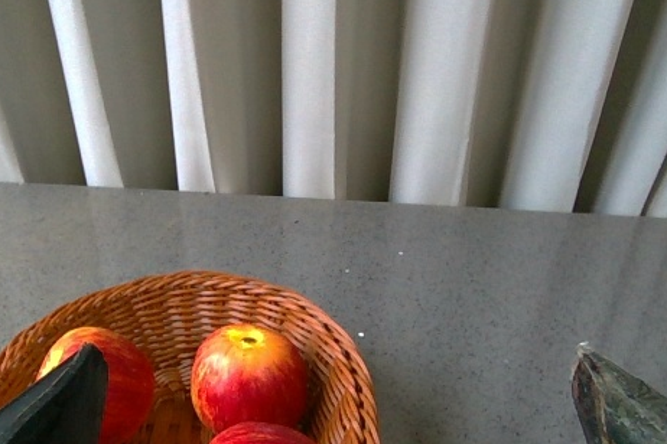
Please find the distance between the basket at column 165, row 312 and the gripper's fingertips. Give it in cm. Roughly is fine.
34cm
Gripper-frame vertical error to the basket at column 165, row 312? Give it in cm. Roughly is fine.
down by 19cm
